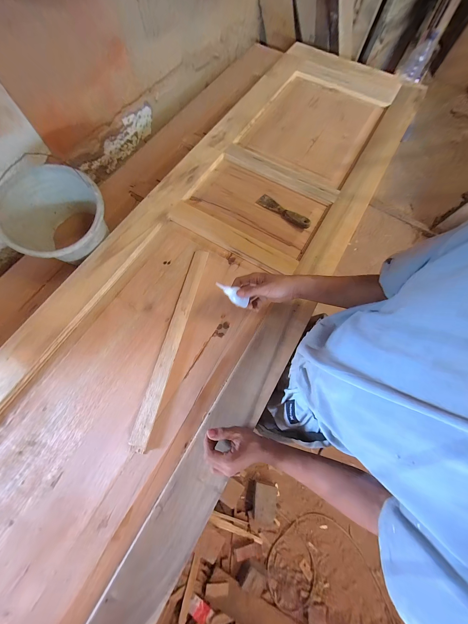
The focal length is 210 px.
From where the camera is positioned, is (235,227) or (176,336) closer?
(176,336)

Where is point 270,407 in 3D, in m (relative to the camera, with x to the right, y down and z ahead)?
(0.088, 0.233, 0.514)

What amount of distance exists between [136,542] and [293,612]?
4.492 ft

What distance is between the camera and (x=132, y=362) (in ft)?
1.665

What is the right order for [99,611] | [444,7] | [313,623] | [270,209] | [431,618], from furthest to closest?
[444,7]
[313,623]
[270,209]
[99,611]
[431,618]

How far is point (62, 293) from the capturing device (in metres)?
0.552

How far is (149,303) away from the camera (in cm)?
54.7

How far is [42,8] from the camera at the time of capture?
0.612 metres

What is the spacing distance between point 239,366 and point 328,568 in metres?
1.504

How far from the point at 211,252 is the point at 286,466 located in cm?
52.4

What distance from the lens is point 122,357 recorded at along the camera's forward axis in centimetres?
50.9

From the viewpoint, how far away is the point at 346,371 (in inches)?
11.61

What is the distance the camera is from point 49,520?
0.400 meters

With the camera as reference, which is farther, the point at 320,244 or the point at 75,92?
the point at 75,92

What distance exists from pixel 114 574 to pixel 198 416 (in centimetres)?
28.7

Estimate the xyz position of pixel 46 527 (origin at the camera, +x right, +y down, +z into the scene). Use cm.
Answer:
(-35.3, 40.5, 39.7)

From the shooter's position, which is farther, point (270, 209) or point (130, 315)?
point (270, 209)

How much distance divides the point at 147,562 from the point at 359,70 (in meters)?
1.707

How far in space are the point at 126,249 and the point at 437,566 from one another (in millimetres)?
772

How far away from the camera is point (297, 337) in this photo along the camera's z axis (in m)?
0.512

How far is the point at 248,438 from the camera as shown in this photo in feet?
1.325

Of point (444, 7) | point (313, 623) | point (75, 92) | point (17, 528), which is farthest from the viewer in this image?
point (444, 7)

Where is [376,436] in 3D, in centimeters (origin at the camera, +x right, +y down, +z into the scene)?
(17.9, 15.7, 26.5)
